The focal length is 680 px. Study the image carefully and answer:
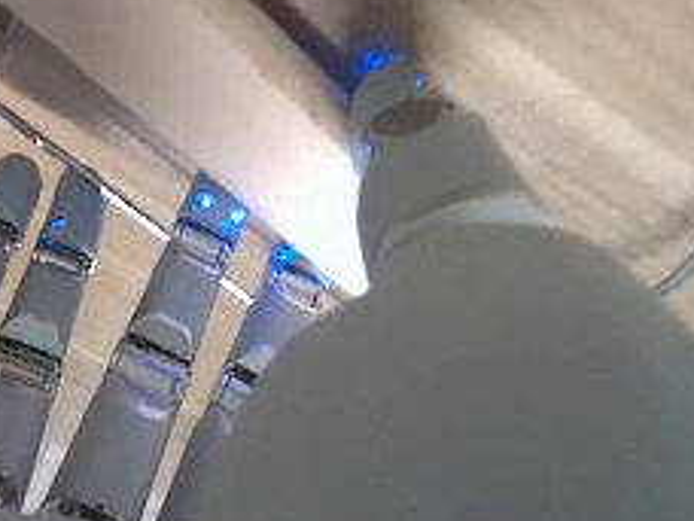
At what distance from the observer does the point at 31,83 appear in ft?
0.583

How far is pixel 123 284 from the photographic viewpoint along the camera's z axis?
0.275 meters

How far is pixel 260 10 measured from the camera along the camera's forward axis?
133 mm

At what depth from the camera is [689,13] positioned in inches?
5.15

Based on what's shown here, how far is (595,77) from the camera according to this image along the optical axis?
143 millimetres
